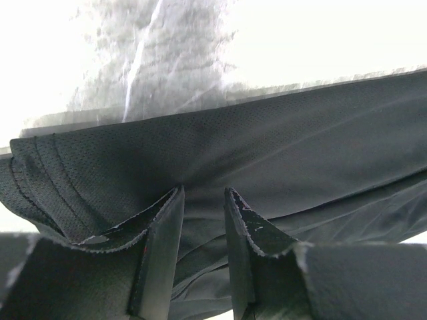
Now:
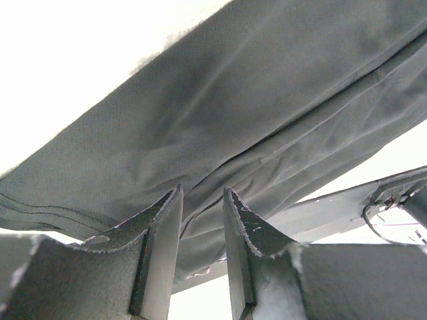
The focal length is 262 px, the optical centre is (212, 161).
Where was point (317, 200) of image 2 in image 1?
hidden
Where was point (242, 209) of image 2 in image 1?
on the gripper
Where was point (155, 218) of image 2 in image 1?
on the gripper
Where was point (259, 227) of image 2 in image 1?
on the gripper
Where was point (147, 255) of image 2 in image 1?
on the gripper
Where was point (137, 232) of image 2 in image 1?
on the gripper
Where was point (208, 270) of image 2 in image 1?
out of view
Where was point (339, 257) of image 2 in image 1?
on the gripper
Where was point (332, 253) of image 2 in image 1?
on the gripper
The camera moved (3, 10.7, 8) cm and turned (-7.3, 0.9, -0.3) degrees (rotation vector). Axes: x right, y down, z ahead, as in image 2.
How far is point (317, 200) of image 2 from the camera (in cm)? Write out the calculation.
In image 1: hidden, so can't triangulate
Depth by eye ≈ 32.4 cm
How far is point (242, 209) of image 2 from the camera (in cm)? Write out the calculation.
In image 1: it moves with the camera, so can't triangulate
Depth by eye ≈ 10.7 cm
